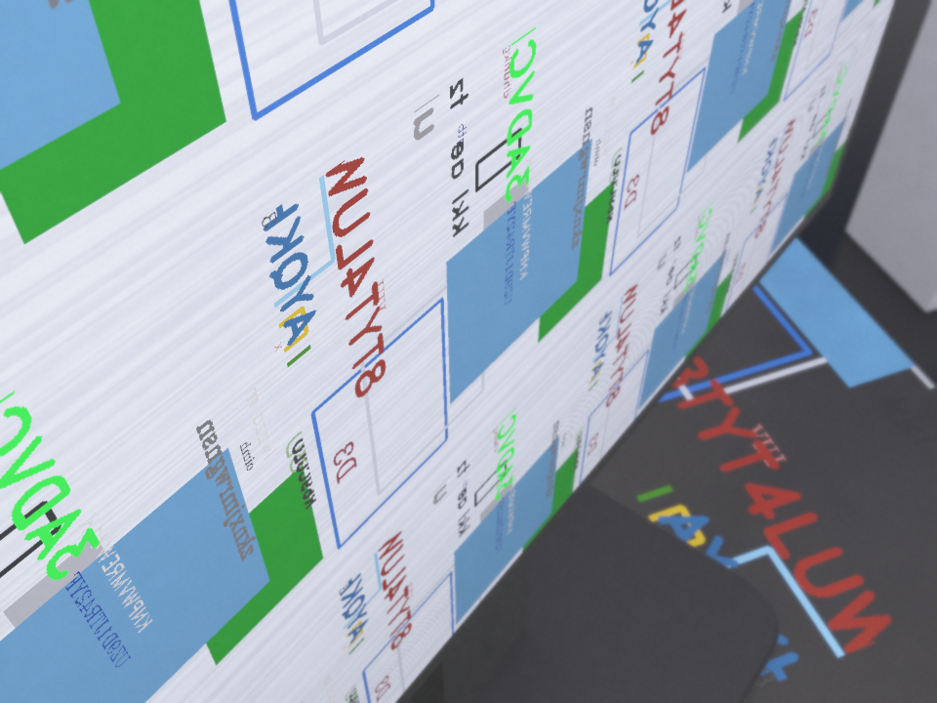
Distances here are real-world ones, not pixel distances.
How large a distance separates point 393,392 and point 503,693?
24.4cm

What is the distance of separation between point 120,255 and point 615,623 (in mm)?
344

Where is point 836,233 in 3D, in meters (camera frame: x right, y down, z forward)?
(0.768, -0.245, 2.000)

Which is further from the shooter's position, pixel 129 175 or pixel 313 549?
pixel 313 549

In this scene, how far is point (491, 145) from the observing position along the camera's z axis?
0.18m

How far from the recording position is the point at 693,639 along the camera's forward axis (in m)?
0.41

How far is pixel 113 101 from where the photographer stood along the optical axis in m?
0.11

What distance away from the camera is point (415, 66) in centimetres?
15.2

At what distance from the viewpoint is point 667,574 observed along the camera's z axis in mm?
436

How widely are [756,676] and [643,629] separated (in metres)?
0.05

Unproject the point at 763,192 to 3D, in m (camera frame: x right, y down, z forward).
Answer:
(0.112, -0.060, 0.363)

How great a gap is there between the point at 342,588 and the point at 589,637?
0.22 meters

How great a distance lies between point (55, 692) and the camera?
15.2 centimetres

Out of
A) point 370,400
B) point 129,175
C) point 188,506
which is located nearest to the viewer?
point 129,175

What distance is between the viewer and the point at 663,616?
42.3 cm

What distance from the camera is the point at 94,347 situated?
0.409 feet

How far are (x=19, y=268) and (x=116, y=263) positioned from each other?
0.01 metres

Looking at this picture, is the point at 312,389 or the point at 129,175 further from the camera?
the point at 312,389

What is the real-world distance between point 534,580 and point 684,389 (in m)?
0.15

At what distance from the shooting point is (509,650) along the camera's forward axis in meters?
0.41

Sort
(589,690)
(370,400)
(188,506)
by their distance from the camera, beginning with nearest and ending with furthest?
(188,506), (370,400), (589,690)

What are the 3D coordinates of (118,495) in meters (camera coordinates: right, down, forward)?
(-0.052, 0.021, 0.142)
